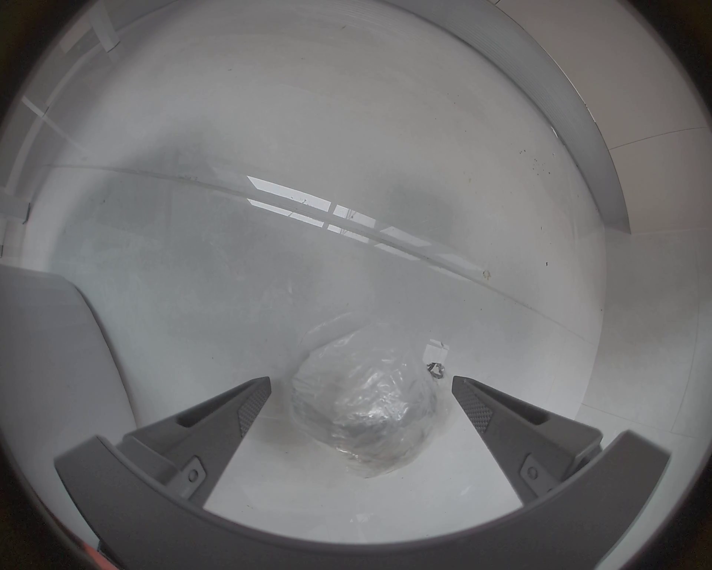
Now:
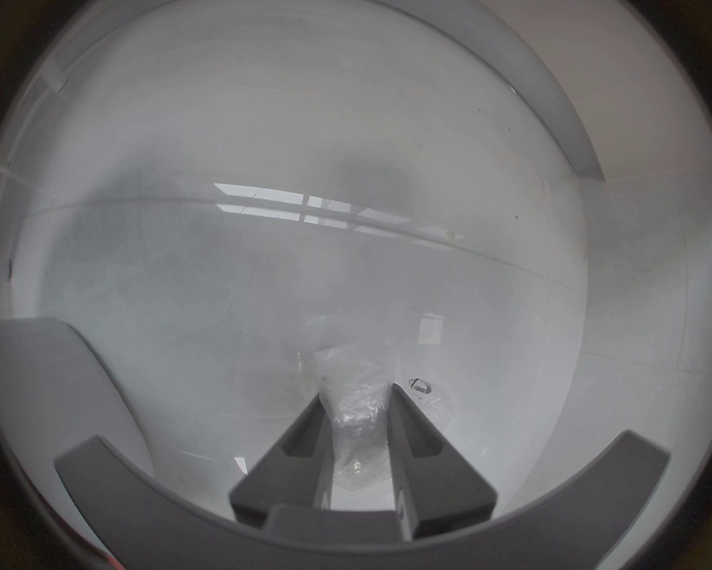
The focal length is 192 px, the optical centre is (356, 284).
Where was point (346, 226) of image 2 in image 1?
[367, 241]
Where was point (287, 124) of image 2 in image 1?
[326, 131]
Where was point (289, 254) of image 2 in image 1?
[307, 259]
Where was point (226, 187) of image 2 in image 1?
[257, 181]
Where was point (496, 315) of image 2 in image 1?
[502, 353]
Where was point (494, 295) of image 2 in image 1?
[503, 332]
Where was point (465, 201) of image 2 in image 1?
[488, 234]
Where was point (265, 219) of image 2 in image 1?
[290, 220]
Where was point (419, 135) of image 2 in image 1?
[451, 162]
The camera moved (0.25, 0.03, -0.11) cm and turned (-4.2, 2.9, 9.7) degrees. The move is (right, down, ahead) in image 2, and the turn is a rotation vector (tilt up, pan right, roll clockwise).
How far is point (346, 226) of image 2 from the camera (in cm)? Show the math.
Match in image 1: (367, 241)
Lens distortion: small
With the camera's turn undone = (367, 241) rotated by (4.2, -2.9, -9.7) degrees = (349, 226)
Disparity in x = 349 − 346 = 3 px, too small to triangulate
Estimated depth ≈ 12.3 cm
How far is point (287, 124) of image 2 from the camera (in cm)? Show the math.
Match in image 1: (326, 131)
Lens distortion: too large to triangulate
Estimated depth ≈ 10.5 cm
